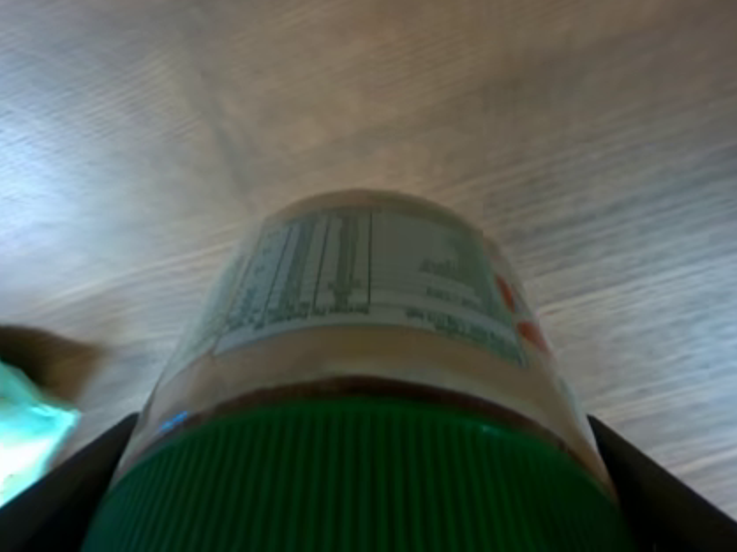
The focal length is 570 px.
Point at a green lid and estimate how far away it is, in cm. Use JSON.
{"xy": [353, 473], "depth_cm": 5.3}
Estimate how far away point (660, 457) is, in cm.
22.9
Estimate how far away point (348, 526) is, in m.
0.051
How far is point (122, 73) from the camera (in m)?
0.183
